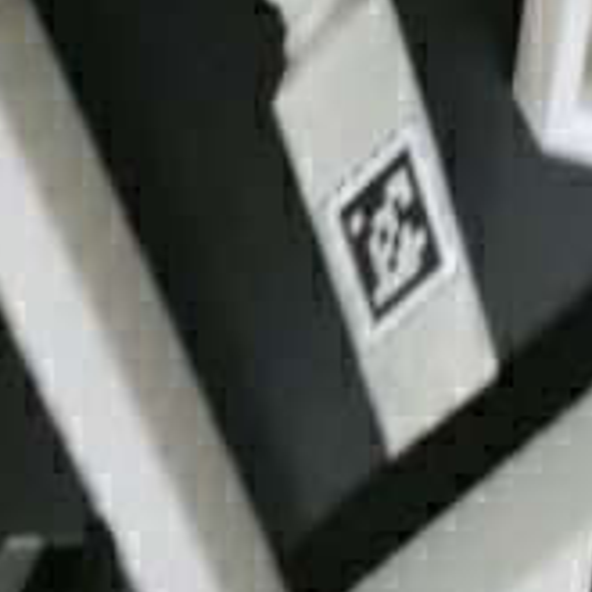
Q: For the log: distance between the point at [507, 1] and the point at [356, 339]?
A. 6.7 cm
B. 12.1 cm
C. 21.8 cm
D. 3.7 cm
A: A. 6.7 cm
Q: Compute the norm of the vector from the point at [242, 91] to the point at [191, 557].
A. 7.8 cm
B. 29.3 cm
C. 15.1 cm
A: A. 7.8 cm
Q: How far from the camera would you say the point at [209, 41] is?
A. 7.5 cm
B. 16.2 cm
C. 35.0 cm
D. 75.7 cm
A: B. 16.2 cm
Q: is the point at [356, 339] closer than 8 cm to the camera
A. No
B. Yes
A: A. No
